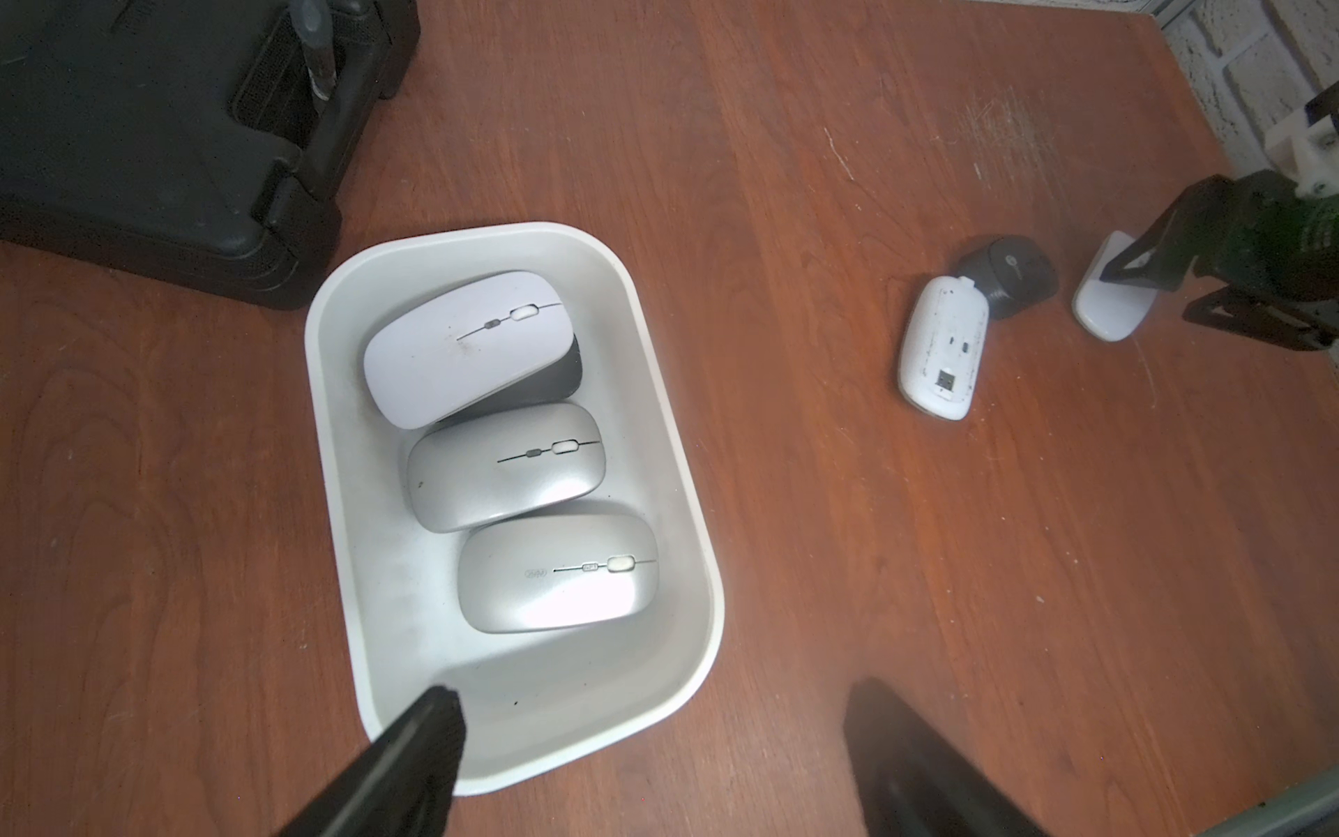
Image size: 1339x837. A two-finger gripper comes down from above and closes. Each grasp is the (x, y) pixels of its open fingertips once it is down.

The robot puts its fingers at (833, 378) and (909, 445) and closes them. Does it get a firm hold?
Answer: No

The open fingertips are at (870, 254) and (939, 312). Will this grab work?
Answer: No

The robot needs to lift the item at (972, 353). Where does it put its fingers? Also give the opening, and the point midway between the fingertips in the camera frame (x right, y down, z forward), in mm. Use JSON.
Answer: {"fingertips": [[918, 274], [998, 335]], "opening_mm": 81, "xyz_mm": [244, -96, 382]}

